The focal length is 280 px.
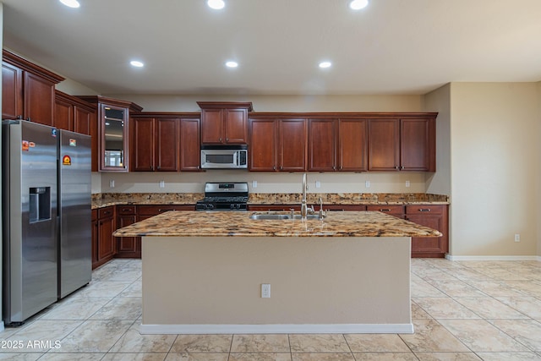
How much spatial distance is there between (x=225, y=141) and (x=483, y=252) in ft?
14.4

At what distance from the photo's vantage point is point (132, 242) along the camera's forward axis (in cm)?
442

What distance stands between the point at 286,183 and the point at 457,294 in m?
2.88

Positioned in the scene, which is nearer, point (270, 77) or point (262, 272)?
point (262, 272)

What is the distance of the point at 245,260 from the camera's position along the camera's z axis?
2.30 metres

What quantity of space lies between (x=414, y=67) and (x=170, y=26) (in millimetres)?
3011

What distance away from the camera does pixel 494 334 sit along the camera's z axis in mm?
2295

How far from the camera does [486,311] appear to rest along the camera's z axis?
106 inches

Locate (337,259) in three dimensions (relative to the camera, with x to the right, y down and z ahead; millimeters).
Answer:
(549, 642, 2307)

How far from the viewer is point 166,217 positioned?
258cm

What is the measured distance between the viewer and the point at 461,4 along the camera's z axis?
2.35 m

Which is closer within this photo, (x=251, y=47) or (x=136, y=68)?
(x=251, y=47)

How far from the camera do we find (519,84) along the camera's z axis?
433cm

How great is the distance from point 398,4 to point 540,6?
1222 mm

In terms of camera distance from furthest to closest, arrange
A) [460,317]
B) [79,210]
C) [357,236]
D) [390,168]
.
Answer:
1. [390,168]
2. [79,210]
3. [460,317]
4. [357,236]

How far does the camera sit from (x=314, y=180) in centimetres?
503

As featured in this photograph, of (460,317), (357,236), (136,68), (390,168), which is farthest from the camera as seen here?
(390,168)

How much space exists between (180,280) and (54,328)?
120 centimetres

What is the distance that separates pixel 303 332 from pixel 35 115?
3.24 metres

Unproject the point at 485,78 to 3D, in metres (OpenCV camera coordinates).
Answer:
(3.17, -1.51, 4.16)

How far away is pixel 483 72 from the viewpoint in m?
3.93

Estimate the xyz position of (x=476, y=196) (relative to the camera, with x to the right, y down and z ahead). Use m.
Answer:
(3.18, 0.25, 4.36)

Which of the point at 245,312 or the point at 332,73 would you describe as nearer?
the point at 245,312
